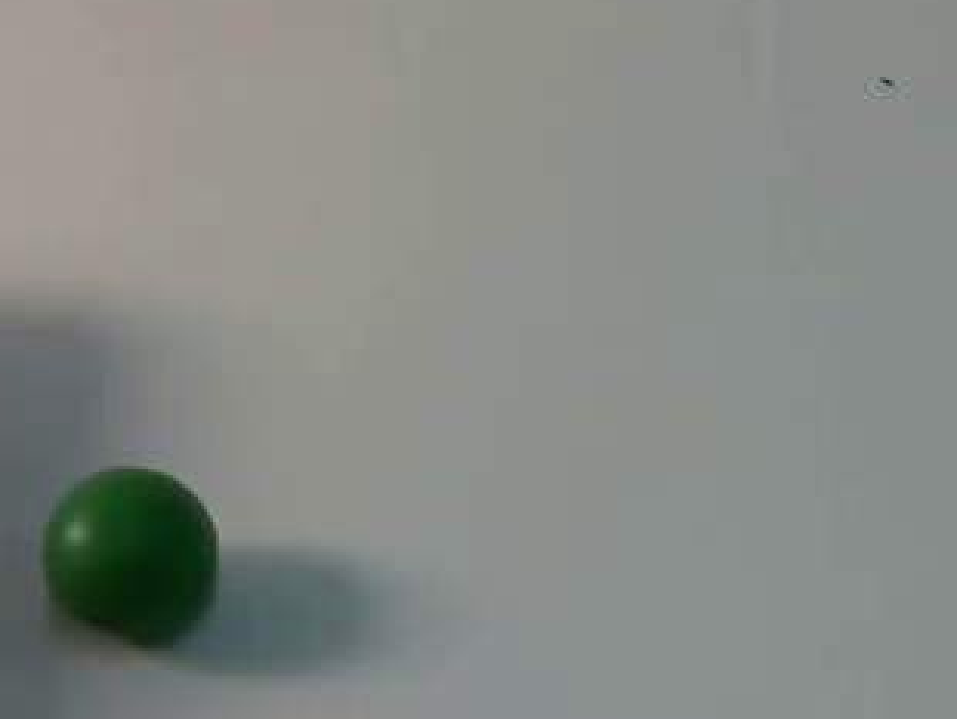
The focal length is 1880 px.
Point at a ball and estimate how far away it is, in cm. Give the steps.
Position in the image: (131, 556)
Edges: (131, 467), (131, 643)
Size in the image = 643 − 467 = 176 px
Actual size ≈ 4.4 cm
Distance = focal length × actual size / size in the image = 1880 × 4.4 / 176 = 47.0 cm
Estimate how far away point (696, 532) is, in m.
0.519
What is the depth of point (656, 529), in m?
0.520
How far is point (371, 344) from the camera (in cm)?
57.3
